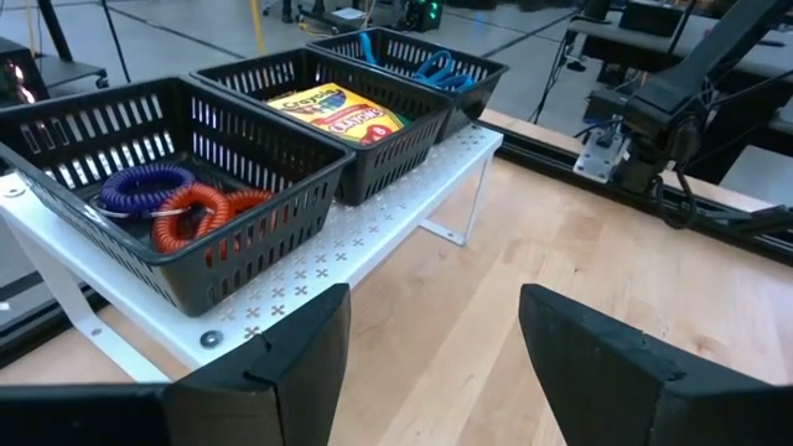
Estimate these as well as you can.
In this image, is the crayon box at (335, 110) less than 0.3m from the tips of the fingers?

yes

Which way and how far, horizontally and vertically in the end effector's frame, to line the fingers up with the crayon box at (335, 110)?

0.058m left; 0.035m up

